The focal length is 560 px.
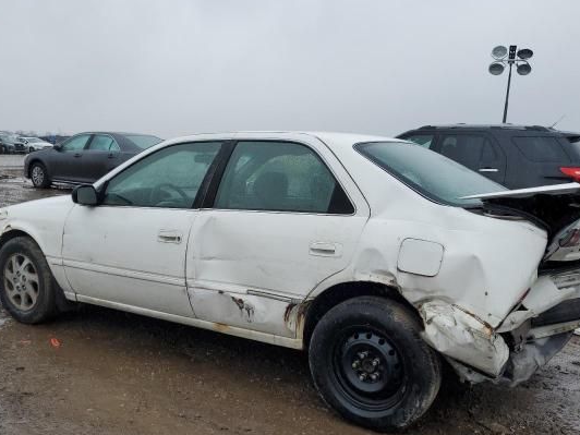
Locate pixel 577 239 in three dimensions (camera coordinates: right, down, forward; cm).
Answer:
(142, 11, 273)

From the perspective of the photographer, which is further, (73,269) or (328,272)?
(73,269)

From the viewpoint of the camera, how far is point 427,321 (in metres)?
2.69

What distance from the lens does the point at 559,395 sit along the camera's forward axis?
11.4 ft

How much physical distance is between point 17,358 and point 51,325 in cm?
64

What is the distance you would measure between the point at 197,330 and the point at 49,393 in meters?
1.30

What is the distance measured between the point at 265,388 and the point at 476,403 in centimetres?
130

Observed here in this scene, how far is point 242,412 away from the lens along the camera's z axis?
3.14 m

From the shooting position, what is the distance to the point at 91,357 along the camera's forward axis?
3857mm

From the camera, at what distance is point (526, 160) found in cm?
723

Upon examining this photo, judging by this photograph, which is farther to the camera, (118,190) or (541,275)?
(118,190)

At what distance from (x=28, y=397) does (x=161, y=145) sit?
183cm

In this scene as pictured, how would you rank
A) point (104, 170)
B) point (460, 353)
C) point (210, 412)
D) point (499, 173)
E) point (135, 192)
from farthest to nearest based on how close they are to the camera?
point (104, 170) → point (499, 173) → point (135, 192) → point (210, 412) → point (460, 353)

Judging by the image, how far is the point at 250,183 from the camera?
11.5 feet

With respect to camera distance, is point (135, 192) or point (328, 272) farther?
point (135, 192)

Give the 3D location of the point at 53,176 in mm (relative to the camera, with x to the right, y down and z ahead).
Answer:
(-6140, -1073, 14604)

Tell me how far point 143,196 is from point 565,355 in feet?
10.9

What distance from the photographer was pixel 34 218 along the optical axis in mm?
4350

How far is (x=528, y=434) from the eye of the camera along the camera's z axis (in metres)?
2.99

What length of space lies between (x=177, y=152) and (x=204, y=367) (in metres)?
1.50

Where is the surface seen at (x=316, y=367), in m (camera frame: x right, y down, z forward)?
(0.15, 0.84, 3.08)

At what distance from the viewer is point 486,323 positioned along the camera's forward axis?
257 cm

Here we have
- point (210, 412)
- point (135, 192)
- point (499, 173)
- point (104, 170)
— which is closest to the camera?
point (210, 412)
